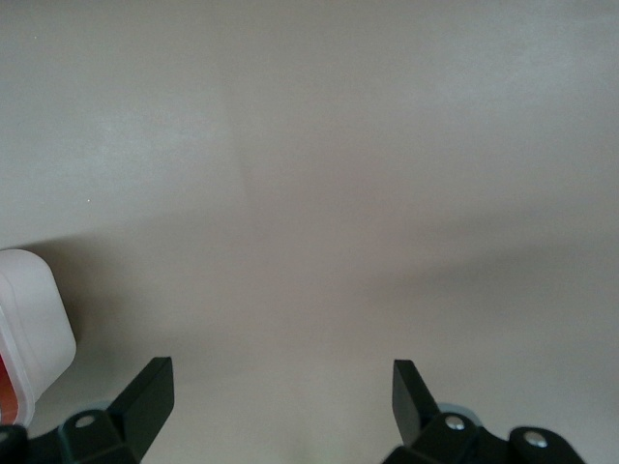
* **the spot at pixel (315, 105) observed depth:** 50.5 cm
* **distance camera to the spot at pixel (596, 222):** 53.4 cm
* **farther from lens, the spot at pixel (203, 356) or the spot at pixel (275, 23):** the spot at pixel (203, 356)
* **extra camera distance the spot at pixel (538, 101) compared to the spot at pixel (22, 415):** 7.2 cm
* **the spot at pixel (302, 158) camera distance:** 51.8 cm
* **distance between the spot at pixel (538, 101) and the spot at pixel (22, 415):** 75.6 cm
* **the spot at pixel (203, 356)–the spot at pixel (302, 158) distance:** 33.6 cm
